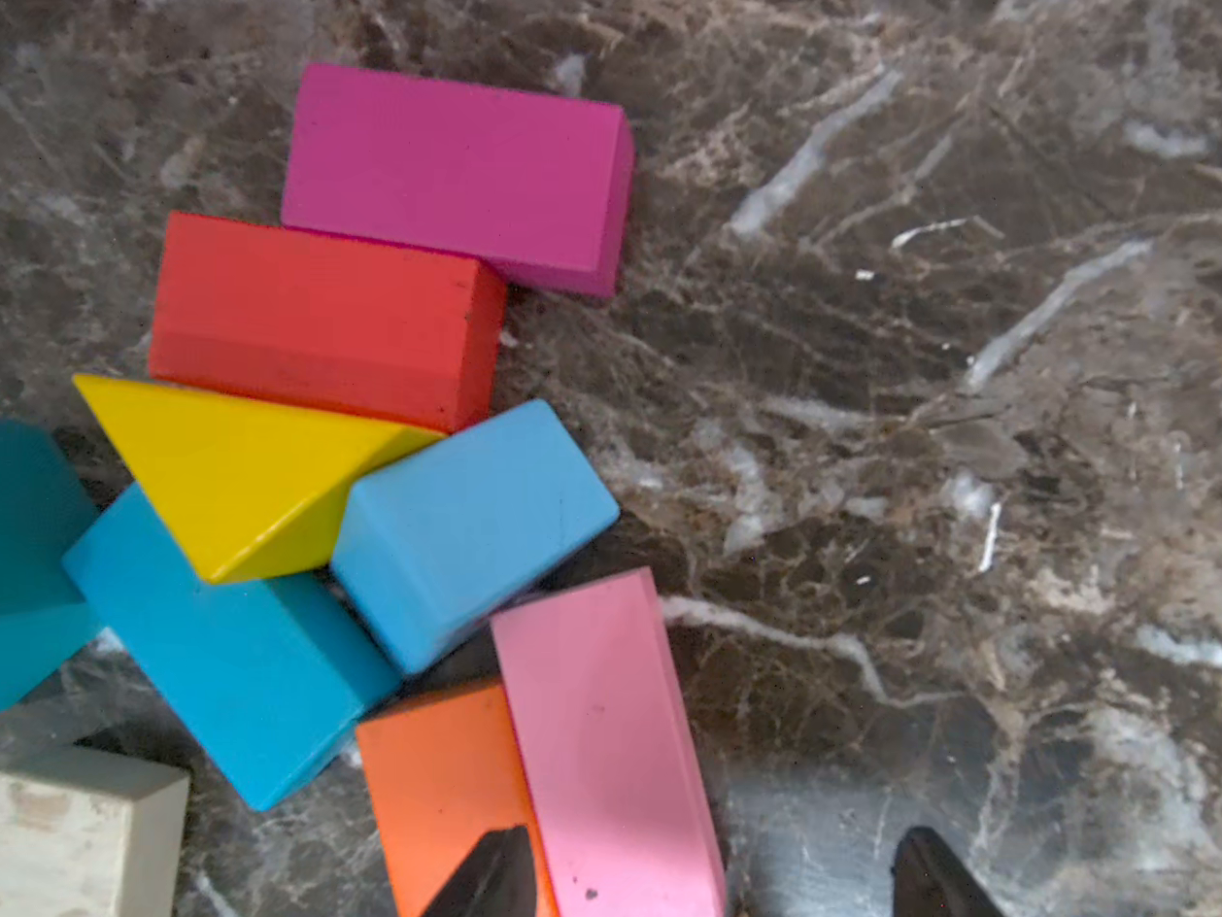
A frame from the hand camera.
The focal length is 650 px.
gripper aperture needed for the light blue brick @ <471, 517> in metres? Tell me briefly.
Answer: About 0.028 meters, judging by the image.
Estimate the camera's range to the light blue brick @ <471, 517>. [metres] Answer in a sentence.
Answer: It's 0.113 meters away.
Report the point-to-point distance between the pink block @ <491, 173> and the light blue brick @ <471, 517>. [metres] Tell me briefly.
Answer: Roughly 0.058 meters.
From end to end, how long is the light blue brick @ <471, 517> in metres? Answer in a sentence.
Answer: It's 0.050 meters long.
